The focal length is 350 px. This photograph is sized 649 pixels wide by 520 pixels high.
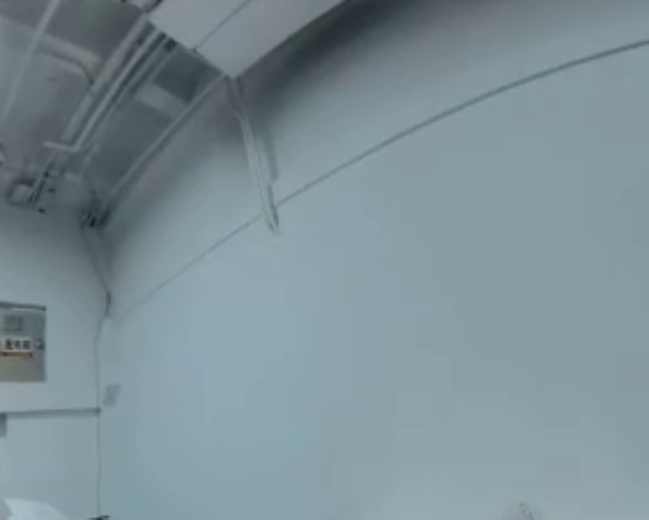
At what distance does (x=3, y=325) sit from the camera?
1713 mm

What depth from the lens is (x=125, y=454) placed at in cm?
179.2

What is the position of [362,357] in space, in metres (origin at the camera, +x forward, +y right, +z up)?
(1.079, 0.123, -0.306)

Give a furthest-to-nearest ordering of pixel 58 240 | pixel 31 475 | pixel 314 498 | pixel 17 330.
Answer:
1. pixel 58 240
2. pixel 17 330
3. pixel 31 475
4. pixel 314 498

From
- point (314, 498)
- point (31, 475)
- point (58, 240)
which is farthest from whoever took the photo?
point (58, 240)

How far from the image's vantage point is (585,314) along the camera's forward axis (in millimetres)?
770

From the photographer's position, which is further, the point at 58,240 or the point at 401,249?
the point at 58,240

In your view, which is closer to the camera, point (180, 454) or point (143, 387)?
point (180, 454)

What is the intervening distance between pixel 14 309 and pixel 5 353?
28.7 cm

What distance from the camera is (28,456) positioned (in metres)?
1.513

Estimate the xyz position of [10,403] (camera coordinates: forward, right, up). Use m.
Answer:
(1.560, -1.927, -0.706)

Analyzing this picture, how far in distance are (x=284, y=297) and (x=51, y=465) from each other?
191.6 centimetres

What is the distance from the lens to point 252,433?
1247 millimetres

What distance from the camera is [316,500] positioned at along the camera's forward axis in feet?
3.290

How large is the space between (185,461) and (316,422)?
2.813ft

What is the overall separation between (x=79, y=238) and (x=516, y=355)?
2751 millimetres

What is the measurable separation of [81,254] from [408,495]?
2583 millimetres

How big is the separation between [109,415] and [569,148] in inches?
107.82

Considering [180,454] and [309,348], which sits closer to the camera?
[309,348]

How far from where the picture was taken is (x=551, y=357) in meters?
0.781

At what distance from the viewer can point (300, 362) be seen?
121.3 cm

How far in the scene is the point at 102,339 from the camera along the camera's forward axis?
2.155m

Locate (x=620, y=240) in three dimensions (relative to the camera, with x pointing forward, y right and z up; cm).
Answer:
(77.7, 75.0, 10.4)
